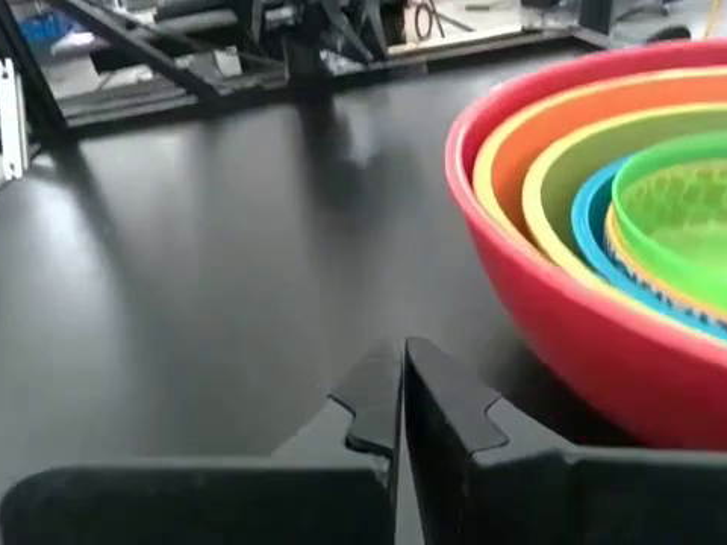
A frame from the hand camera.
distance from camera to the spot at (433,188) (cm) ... 41
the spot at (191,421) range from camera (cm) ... 24
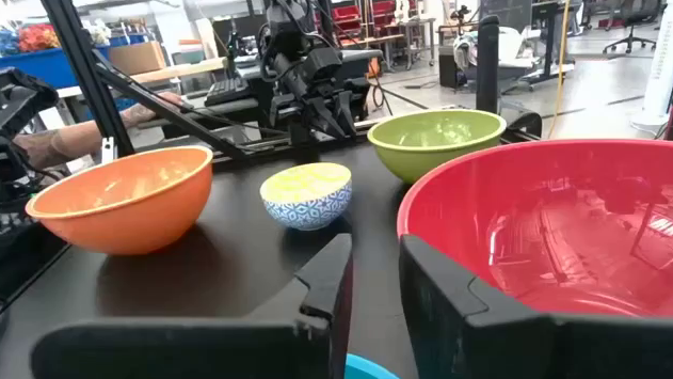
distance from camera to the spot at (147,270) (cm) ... 41
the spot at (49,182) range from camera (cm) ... 73
